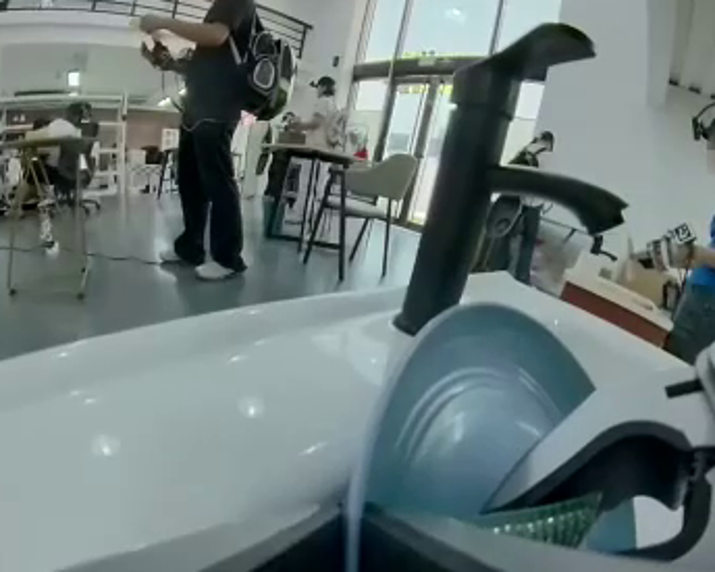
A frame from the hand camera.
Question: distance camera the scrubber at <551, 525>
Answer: ~9cm

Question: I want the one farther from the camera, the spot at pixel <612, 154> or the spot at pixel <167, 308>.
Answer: the spot at pixel <612, 154>

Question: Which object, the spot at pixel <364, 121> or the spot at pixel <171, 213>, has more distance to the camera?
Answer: the spot at pixel <364, 121>

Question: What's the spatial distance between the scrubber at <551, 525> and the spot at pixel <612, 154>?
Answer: ~407cm

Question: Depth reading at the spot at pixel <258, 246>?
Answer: ~230cm

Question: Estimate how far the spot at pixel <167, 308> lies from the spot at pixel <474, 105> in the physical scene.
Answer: ~133cm

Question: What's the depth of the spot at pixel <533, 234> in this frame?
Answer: ~275cm

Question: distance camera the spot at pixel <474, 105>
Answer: ~17cm

